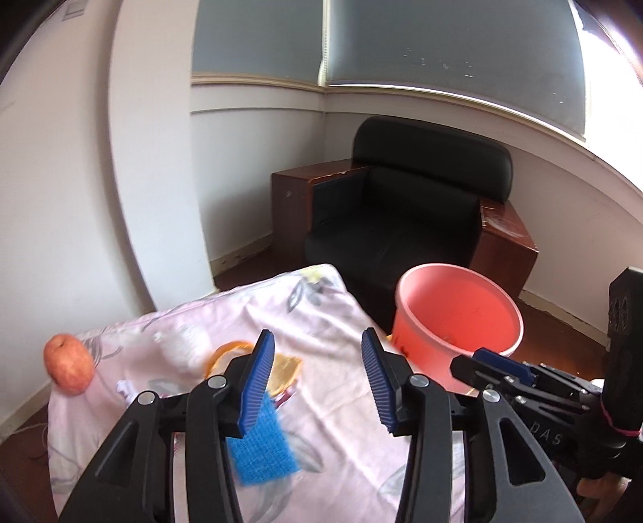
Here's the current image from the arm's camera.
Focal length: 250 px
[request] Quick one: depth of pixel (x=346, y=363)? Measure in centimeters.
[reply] 29.1 centimeters
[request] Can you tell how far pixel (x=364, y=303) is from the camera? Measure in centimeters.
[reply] 79.2 centimeters
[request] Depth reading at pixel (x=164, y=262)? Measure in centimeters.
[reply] 75.2 centimeters
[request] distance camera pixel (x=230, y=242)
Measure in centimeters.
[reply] 125.8 centimeters
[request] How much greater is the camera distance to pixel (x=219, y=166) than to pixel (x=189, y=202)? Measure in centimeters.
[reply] 27.0 centimeters
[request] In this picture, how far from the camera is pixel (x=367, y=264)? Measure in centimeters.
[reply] 75.1 centimeters
